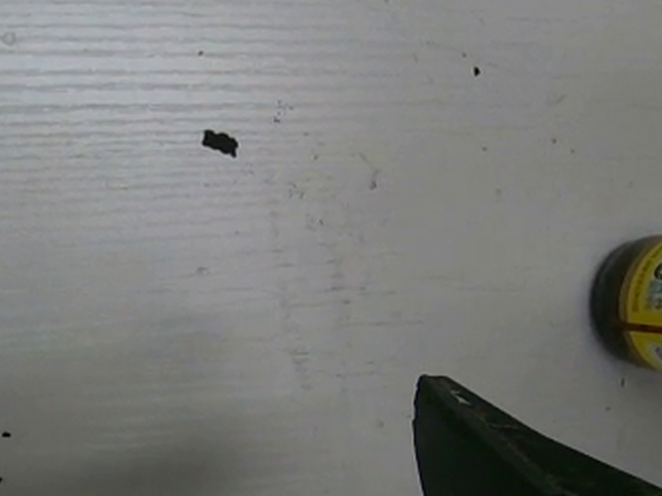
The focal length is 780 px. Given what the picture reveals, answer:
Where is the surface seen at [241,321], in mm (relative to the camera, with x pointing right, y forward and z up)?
(-26, 223, -21)

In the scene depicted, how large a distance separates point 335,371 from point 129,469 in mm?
68

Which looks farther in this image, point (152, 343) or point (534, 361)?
point (534, 361)

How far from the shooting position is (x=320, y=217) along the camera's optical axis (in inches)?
9.14

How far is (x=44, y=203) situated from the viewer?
0.659 ft

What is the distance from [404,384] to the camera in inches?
9.59

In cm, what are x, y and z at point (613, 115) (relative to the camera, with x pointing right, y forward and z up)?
(9.2, 27.3, 4.3)

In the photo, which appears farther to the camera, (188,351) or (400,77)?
(400,77)

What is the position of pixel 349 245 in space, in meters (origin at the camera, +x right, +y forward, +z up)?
(0.005, 0.236, 0.001)

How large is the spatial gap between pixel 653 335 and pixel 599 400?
0.036 m

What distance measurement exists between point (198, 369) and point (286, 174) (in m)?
0.062

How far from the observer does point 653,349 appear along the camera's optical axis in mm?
249

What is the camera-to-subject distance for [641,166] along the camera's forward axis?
278 mm

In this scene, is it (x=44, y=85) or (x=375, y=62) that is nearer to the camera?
(x=44, y=85)

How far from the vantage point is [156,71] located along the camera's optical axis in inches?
8.38

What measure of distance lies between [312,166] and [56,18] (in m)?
0.082

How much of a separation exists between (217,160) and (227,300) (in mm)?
40

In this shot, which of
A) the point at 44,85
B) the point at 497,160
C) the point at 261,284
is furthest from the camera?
the point at 497,160

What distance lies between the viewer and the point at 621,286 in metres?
0.261

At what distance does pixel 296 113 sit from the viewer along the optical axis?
22.9 cm

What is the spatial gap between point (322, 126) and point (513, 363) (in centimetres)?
9.9

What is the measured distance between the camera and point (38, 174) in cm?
20.0

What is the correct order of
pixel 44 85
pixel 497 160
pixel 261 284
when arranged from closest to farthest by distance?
pixel 44 85, pixel 261 284, pixel 497 160
